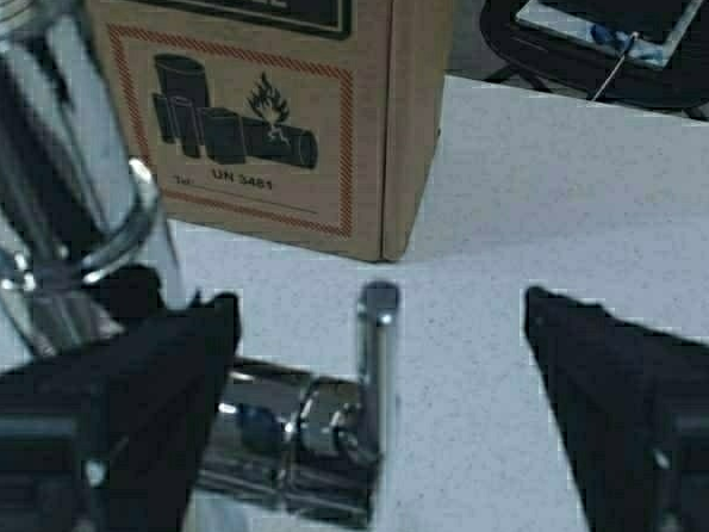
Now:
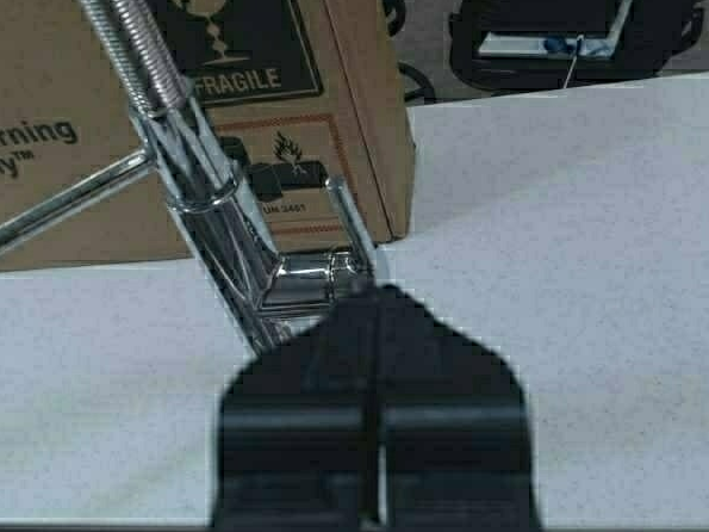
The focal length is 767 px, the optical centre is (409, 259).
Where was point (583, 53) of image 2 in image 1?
[633, 54]
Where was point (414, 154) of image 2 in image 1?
[435, 144]
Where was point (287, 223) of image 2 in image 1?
[240, 199]
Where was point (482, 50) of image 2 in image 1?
[520, 16]
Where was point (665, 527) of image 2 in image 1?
out of view
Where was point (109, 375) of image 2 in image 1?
out of view
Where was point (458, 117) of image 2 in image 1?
[502, 108]
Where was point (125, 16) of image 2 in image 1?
out of view
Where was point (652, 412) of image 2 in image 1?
out of view
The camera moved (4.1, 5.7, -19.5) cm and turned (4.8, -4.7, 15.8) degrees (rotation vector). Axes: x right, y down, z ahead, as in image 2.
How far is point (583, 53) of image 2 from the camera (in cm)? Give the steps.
Same point in image 1: (633, 54)
Lens distortion: small
With the camera's turn undone = (633, 54) rotated by (-4.8, 4.7, -15.8) degrees = (640, 55)
Disparity in x = 640 - 583 = 57 px
Pixels from centre = 640 - 409 = 231 px
Depth = (focal length · move right - pixels from centre · move ahead) / disparity = (767 · 4.1 - 231 · (-19.5)) / 57 = (3144.7 - (-4504.5)) / 57 = 7649.2 / 57 = 134.2 cm
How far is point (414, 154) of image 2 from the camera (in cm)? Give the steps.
Same point in image 1: (435, 144)
Lens distortion: small
With the camera's turn undone = (435, 144) rotated by (-4.8, 4.7, -15.8) degrees = (474, 197)
Disparity in x = 474 - 414 = 60 px
Pixels from centre = 474 - 409 = 65 px
Depth = (focal length · move right - pixels from centre · move ahead) / disparity = (767 · 4.1 - 65 · (-19.5)) / 60 = (3144.7 - (-1267.5)) / 60 = 4412.2 / 60 = 73.5 cm
